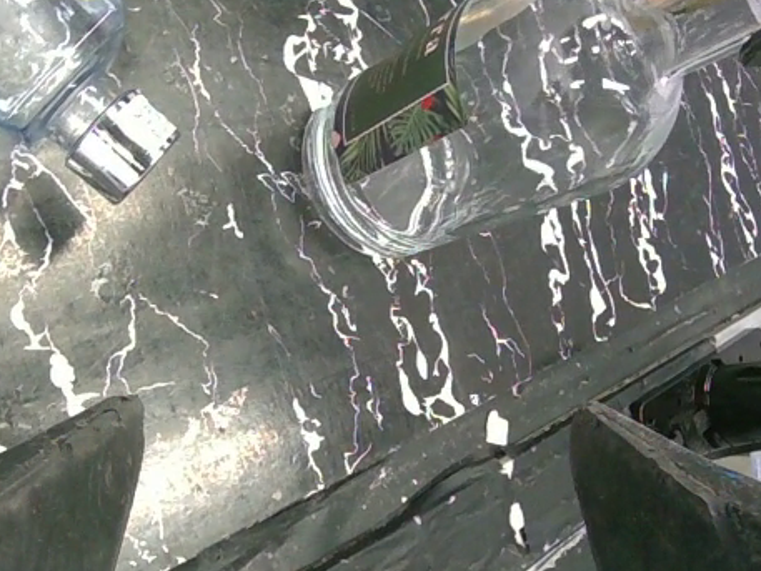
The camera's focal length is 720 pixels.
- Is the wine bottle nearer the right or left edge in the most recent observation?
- right
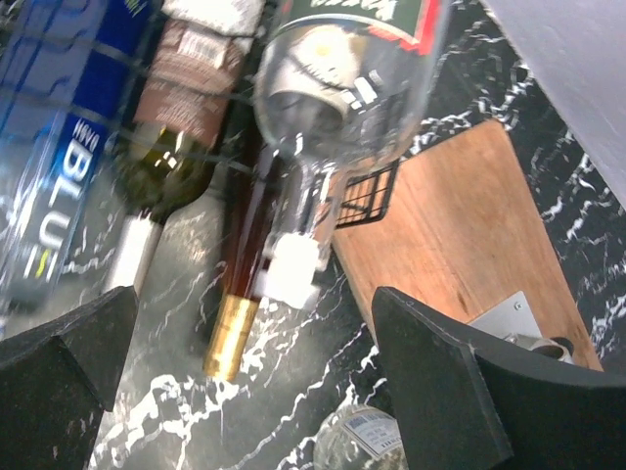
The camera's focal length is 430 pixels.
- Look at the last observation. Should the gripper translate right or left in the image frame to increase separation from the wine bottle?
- right
